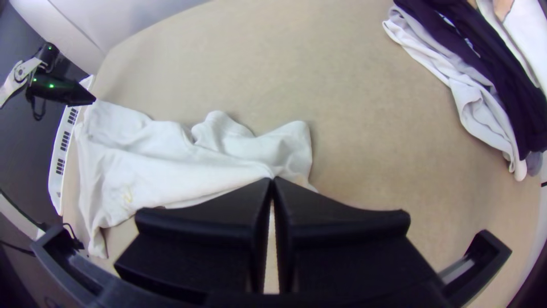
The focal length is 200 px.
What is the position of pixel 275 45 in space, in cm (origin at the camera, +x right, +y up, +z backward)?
(0.2, 12.0, -26.0)

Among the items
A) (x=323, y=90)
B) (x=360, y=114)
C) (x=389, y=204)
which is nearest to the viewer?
(x=389, y=204)

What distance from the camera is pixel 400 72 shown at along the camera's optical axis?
7.71 inches

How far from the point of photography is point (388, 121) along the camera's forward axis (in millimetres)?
182

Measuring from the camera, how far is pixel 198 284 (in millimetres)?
26

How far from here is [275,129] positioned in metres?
0.200

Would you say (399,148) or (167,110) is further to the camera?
(167,110)

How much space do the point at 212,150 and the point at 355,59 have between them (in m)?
0.203

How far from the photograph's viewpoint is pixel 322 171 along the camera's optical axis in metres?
0.185

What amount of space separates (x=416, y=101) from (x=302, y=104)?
13.6 cm

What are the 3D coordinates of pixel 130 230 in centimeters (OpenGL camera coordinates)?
(-22.8, -15.8, -21.7)

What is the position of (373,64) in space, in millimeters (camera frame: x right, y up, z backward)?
(123, 82, -210)

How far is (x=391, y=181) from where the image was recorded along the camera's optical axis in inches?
6.36

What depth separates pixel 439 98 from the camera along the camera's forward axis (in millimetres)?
170

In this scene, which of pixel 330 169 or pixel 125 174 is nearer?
pixel 330 169

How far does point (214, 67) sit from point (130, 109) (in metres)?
0.204

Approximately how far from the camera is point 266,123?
21.9cm

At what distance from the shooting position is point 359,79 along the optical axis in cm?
20.8

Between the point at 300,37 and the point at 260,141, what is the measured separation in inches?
6.41

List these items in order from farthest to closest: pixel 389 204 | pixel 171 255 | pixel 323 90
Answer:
pixel 323 90 → pixel 389 204 → pixel 171 255

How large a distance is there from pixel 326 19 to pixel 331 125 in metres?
0.176

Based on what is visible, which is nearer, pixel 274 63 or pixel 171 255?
pixel 171 255

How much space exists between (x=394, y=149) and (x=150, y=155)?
0.304 metres
